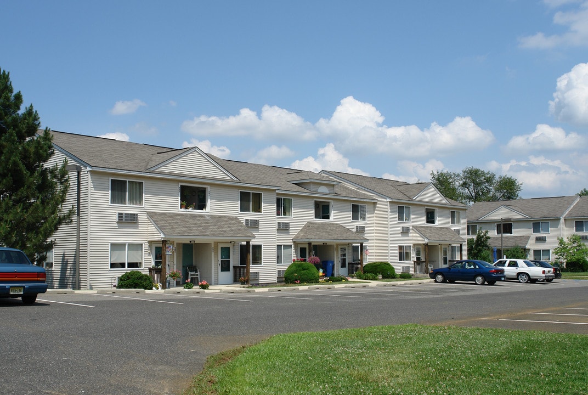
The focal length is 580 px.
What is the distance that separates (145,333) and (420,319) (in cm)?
733

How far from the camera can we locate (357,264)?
4222 centimetres

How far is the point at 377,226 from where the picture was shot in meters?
44.7

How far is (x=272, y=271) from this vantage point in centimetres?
3431

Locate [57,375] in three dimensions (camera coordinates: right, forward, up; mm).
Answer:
(-3159, 7727, -2381)

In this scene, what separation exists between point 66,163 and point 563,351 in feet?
69.4

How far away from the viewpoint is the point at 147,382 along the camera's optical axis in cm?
759

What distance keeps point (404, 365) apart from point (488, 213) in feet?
206

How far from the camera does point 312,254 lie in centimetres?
3994

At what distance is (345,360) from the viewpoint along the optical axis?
8.34 meters

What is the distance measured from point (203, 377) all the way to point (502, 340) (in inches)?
209

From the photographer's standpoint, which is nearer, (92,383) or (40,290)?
(92,383)

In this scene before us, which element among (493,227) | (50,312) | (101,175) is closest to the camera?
(50,312)

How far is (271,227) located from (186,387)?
88.8 feet

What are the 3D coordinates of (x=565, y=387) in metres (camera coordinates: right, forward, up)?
(3.15, 6.71, -2.21)

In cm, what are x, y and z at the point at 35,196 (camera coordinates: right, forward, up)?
(-1057, 2366, 3)

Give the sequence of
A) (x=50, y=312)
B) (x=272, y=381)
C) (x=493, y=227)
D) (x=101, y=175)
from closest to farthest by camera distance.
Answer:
(x=272, y=381) < (x=50, y=312) < (x=101, y=175) < (x=493, y=227)

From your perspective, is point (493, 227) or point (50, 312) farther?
point (493, 227)

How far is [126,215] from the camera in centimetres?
2712

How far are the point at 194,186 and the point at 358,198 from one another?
50.9ft

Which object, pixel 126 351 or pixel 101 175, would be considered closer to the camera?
pixel 126 351

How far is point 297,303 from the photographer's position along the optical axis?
19891mm

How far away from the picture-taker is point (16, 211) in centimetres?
2253
